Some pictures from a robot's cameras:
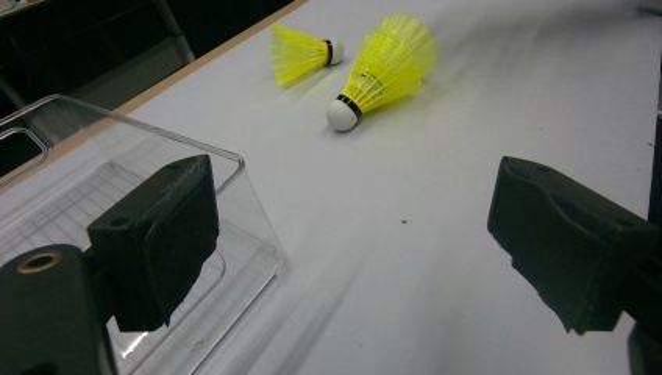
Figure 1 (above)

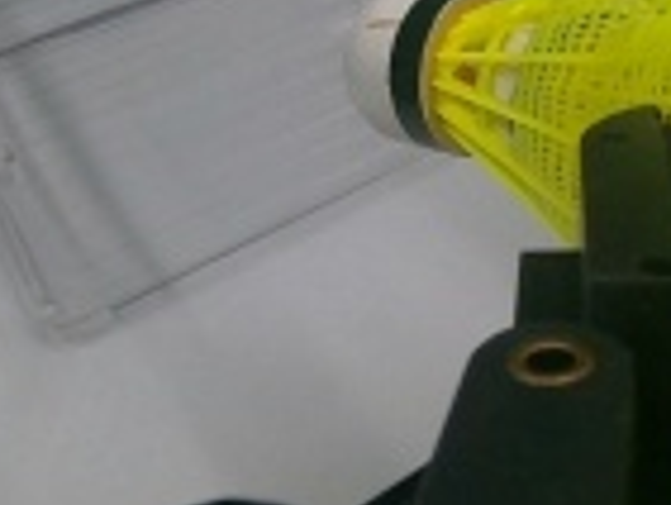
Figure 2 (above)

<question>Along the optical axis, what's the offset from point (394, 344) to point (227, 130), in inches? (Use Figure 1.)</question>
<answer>7.2 inches</answer>
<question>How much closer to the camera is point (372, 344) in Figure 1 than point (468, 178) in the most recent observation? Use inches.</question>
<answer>4.4 inches</answer>
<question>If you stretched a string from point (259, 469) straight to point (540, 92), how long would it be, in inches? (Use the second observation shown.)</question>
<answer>4.9 inches</answer>
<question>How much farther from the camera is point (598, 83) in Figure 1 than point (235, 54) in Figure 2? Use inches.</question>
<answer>1.4 inches</answer>
